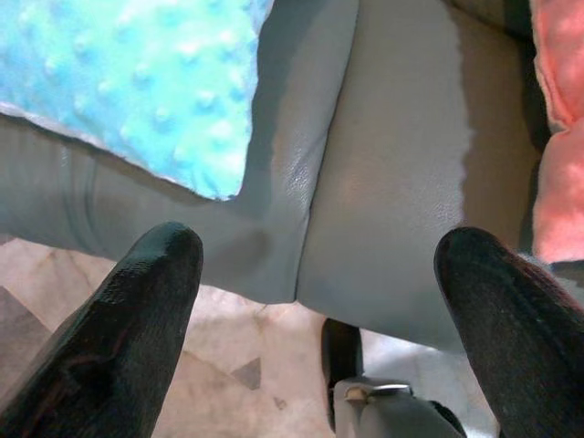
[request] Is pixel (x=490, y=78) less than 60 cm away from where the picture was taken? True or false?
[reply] True
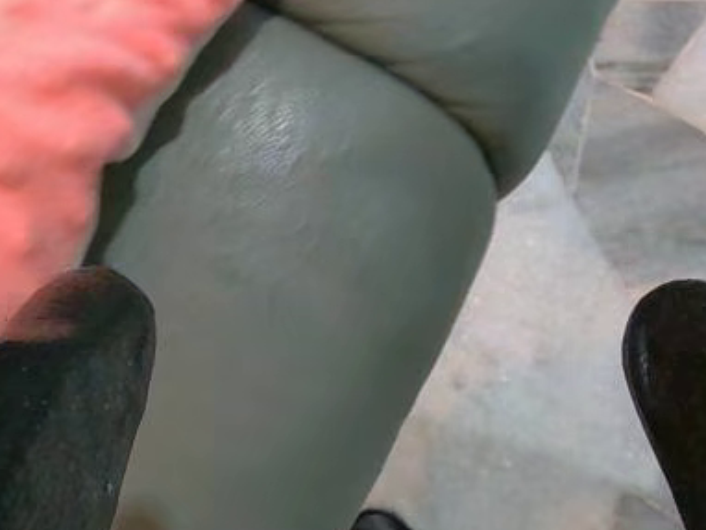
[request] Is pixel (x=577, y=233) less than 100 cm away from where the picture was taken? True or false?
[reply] True
